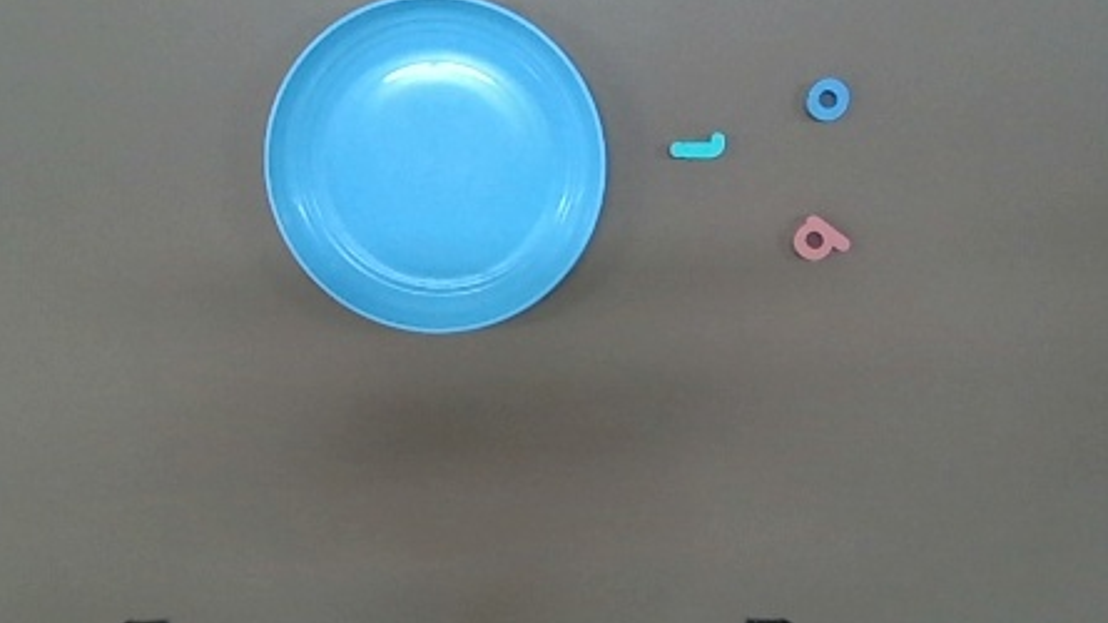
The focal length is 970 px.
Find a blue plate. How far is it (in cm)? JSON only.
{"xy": [439, 198], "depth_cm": 58.3}
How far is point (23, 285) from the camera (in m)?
0.597
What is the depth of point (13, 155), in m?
0.579
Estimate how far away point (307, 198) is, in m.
0.574
